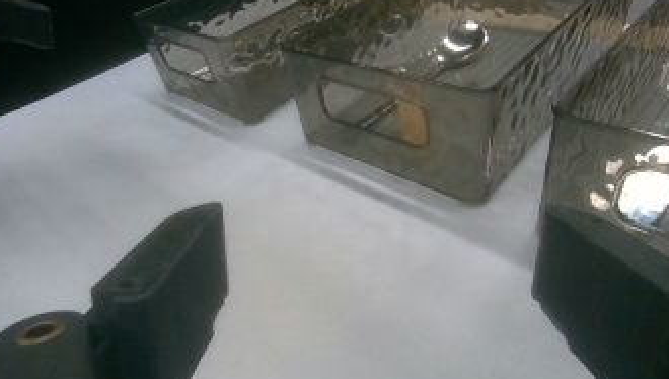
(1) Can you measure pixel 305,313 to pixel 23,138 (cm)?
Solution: Around 36.4 centimetres.
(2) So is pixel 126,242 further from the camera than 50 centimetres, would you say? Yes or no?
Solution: no
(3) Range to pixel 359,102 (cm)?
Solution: Depth: 29.3 centimetres.
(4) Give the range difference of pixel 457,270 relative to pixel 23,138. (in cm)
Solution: Estimated -19.5 centimetres.
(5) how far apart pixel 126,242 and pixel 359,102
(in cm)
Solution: ~17.7 centimetres
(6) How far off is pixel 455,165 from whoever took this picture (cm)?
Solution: Estimated at 25.0 centimetres.
